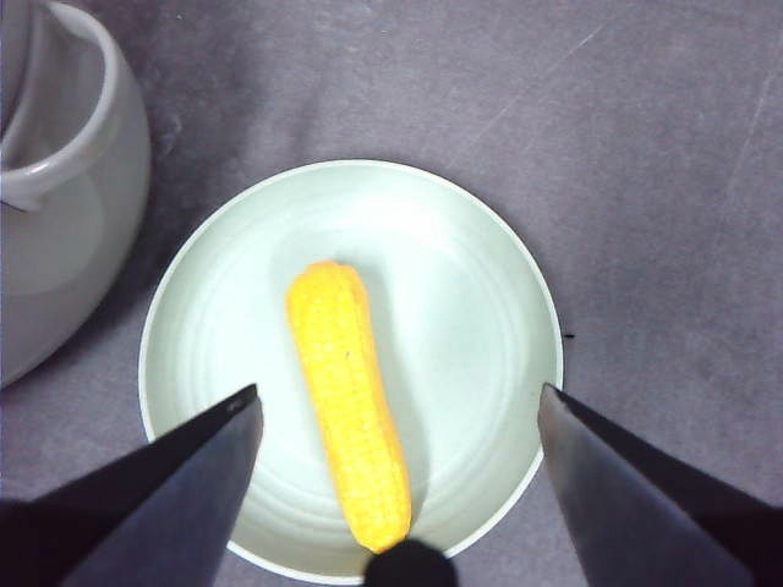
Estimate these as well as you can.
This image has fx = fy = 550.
Operator: Pick whichever of the plate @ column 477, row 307 and the corn is closer to the fingertips.
Robot: corn
